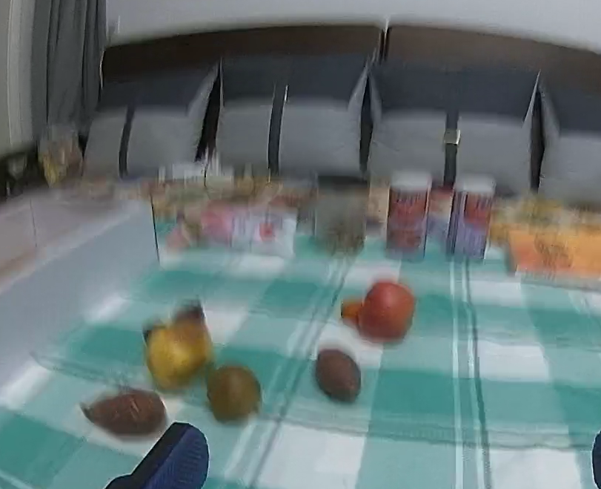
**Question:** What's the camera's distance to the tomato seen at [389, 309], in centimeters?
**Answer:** Roughly 46.5 centimetres from the viewpoint.

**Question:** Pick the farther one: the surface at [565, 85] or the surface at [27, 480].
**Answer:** I'd go with the surface at [565, 85].

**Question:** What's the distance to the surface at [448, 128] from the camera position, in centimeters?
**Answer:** Around 140.6 centimetres.

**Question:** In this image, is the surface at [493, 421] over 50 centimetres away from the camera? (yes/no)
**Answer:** no

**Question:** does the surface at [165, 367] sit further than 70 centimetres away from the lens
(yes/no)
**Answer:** no

